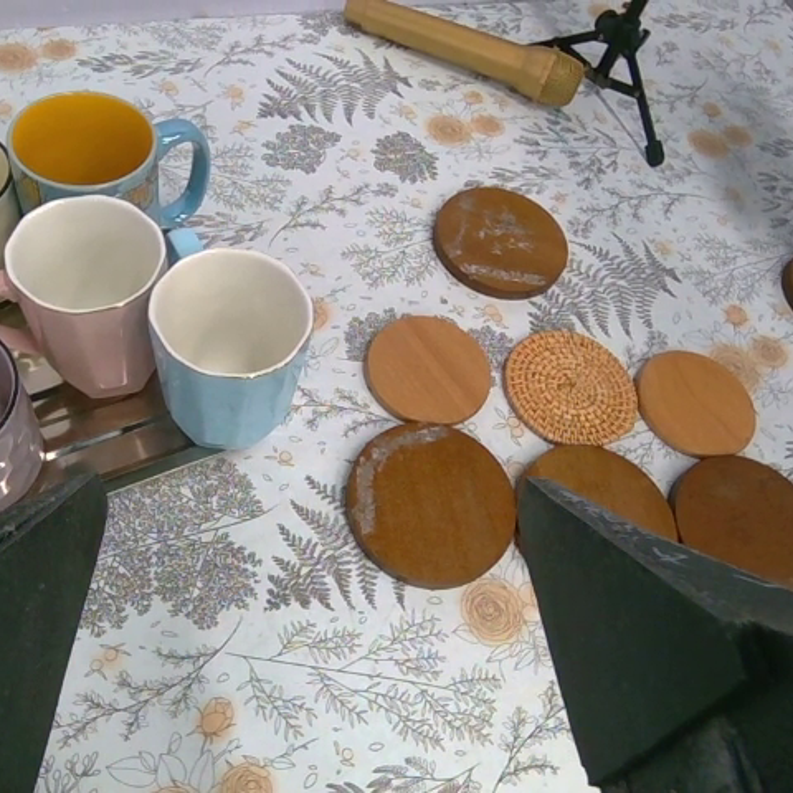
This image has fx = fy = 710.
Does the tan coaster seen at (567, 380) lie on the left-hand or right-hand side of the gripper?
Right
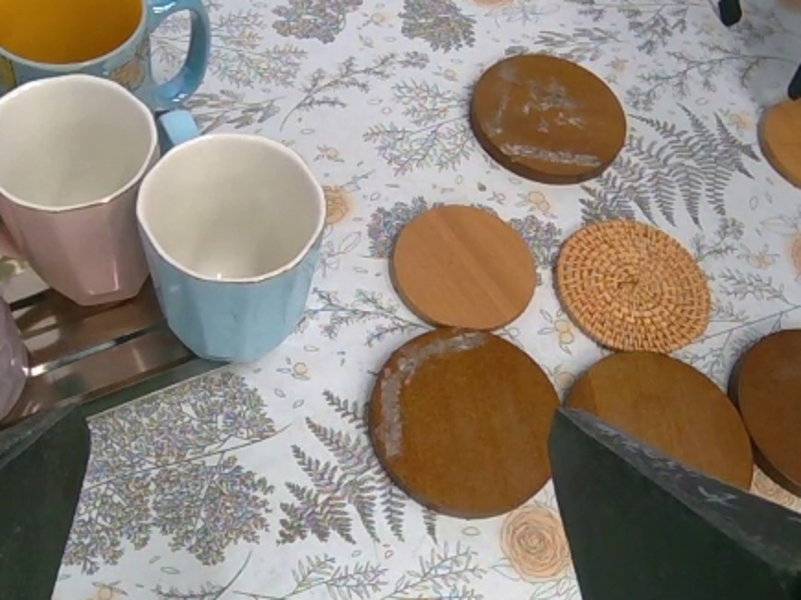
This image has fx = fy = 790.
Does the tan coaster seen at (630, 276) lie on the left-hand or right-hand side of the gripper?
Right
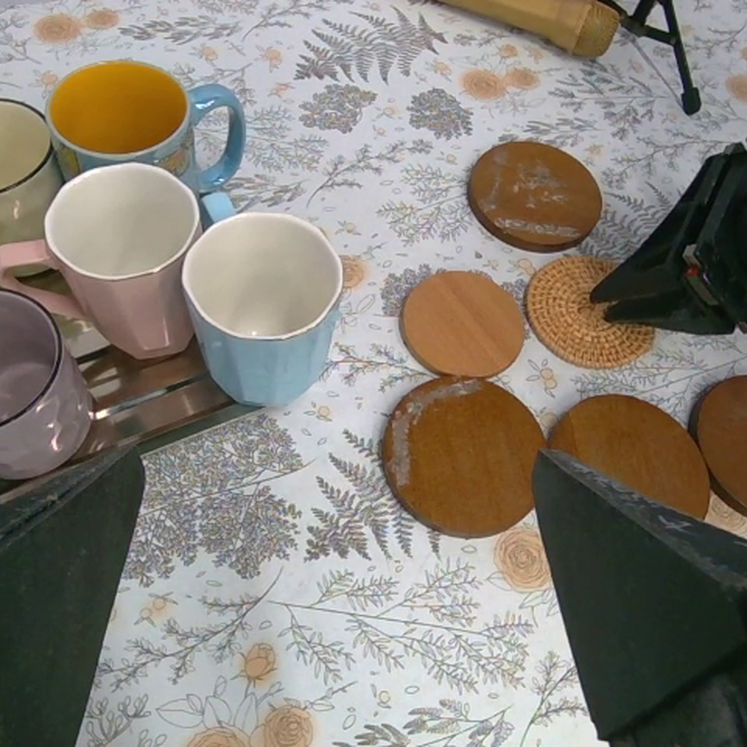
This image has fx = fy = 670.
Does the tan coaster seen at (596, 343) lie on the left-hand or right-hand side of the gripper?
Right
